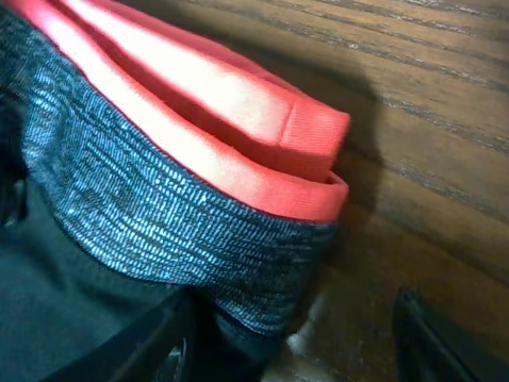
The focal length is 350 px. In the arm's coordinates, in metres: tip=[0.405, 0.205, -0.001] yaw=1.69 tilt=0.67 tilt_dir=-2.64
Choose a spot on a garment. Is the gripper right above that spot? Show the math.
Garment: at (147, 153)
Where the gripper would land: (301, 312)
Error right in the picture: about -0.035 m
Error up in the picture: about 0.043 m
Picture right, in the arm's axes = (cos(yaw), sin(yaw)) = (cos(1.69), sin(1.69)) = (-0.119, 0.993)
Picture up, in the arm's axes = (-sin(yaw), cos(yaw)) = (-0.993, -0.119)
Move = error right * picture right + error up * picture up = -0.035 * (-0.119, 0.993) + 0.043 * (-0.993, -0.119) = (-0.039, -0.040) m
Target = tip + move = (0.405, 0.205) + (-0.039, -0.040) = (0.366, 0.165) m
Distance to move = sqrt((-0.039)^2 + (-0.040)^2) = 0.056 m
Lined up (within 0.02 m)? 0.056 >= 0.02, so no
